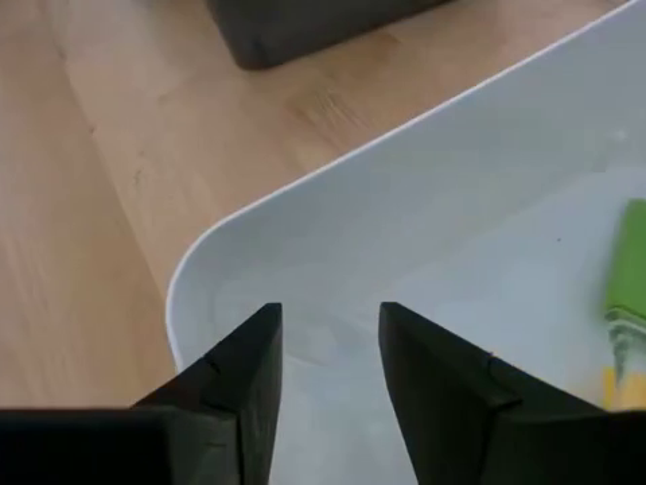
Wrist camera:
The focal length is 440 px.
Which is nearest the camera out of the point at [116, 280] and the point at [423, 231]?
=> the point at [423, 231]
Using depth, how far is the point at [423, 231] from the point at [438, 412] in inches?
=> roughly 4.2 in
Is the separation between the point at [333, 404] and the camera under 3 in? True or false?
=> false
